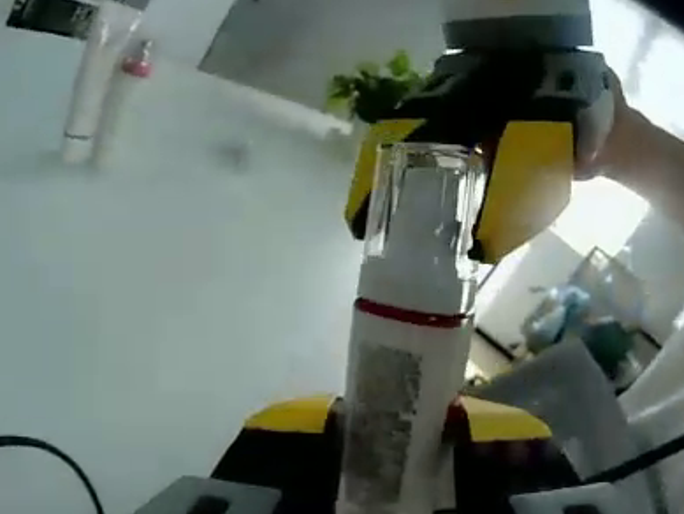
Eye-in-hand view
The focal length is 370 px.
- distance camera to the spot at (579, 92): 0.3 feet.
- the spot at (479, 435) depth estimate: 0.3 feet.
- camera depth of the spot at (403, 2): 7.6 feet.
